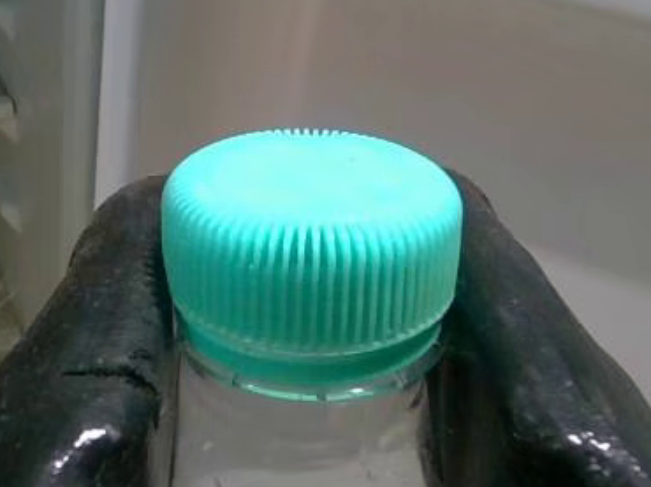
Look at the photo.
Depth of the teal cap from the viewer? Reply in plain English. The picture puts the teal cap at a depth of 6.1 cm.
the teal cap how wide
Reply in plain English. A gripper closing on the teal cap needs an opening of about 2.8 cm.
